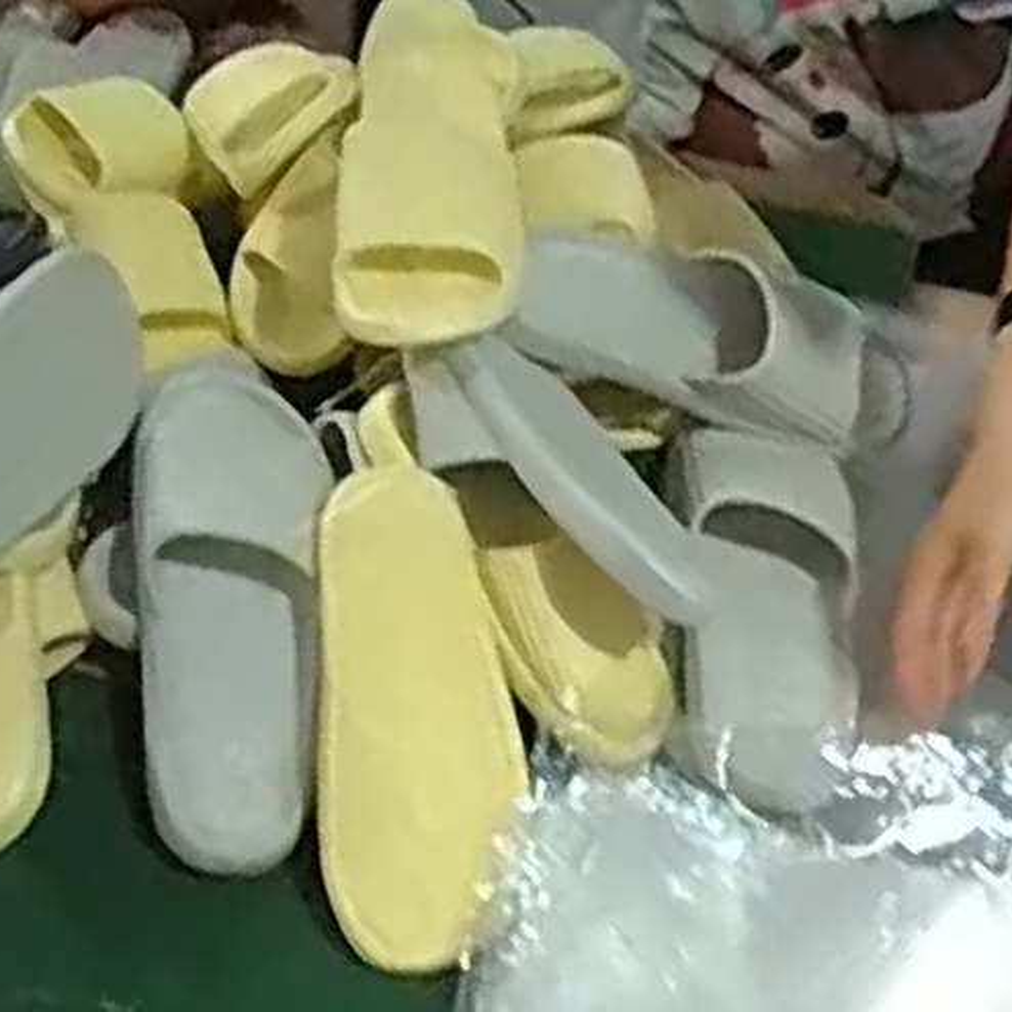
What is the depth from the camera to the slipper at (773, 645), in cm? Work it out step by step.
Edges: (761, 434), (763, 810)
Physical span across the view ≈ 21.6 cm
Span in the image = √((763 − 761)² + (810 − 434)²) = 376 px
Focal length ≈ 1470 px
Distance = focal length × physical span ÷ span in the image = 1470 × 21.6 ÷ 376 = 84.4 cm
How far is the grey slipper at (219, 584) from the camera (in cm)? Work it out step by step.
Edges: (232, 353), (232, 875)
Physical span across the view ≈ 28.7 cm
Span in the image = 875 − 353 = 522 px
Distance = focal length × physical span ÷ span in the image = 1470 × 28.7 ÷ 522 = 80.8 cm
